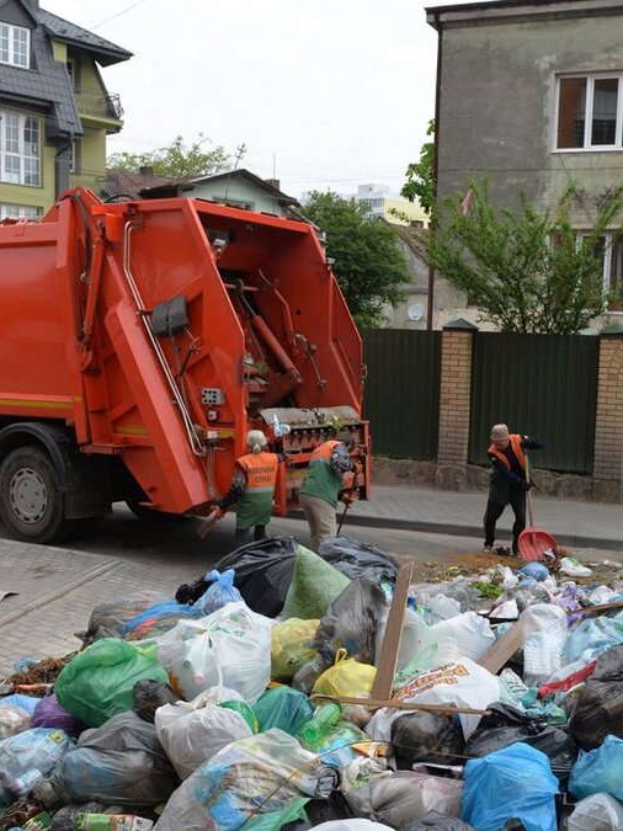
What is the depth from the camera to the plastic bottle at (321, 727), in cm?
379.8
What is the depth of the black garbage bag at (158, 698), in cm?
381.1
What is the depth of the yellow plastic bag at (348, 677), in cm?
412.1
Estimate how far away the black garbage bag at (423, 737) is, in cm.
361.5
